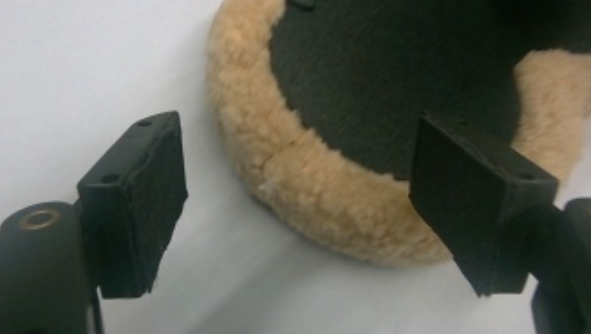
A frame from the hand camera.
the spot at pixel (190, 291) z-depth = 12.1 centimetres
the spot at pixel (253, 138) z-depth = 11.8 centimetres
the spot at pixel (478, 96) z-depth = 14.3 centimetres
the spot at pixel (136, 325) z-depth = 11.4 centimetres
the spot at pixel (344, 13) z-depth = 14.6 centimetres
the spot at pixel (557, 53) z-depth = 15.5 centimetres
